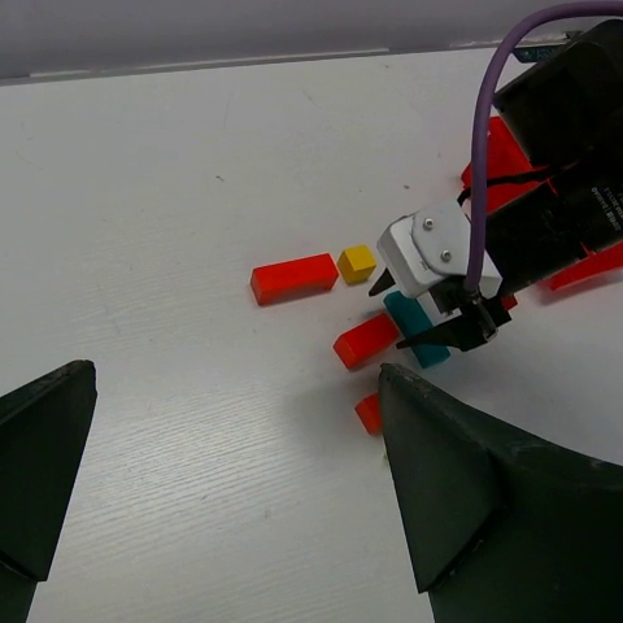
The jaws are nearer to one of the red bar at pixel [367, 409] and the yellow block at pixel [356, 262], namely the red bar.
The red block at pixel [297, 278] is located 0.312 meters from the end effector's fingertips.
